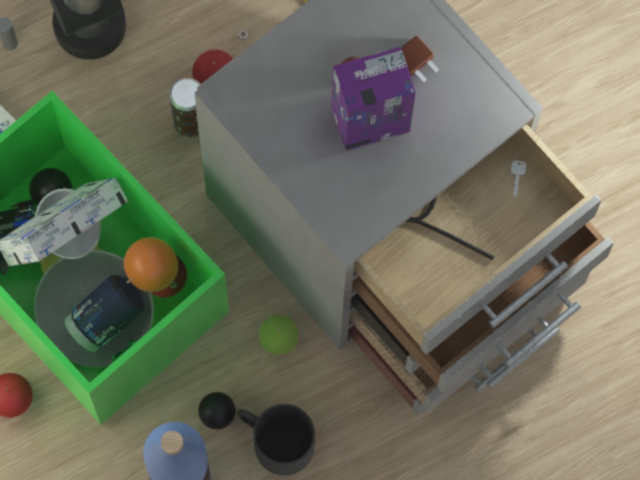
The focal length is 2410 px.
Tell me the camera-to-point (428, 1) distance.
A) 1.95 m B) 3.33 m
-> B
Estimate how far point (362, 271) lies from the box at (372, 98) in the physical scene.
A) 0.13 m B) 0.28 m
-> B
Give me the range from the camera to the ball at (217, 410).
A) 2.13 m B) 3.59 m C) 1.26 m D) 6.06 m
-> B
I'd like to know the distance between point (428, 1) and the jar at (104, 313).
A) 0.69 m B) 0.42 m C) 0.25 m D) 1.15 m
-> A
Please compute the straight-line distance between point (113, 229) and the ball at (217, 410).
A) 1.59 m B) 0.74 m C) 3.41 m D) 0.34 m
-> D
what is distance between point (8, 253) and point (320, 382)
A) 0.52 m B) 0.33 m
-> A
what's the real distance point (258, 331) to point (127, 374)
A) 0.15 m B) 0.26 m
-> B
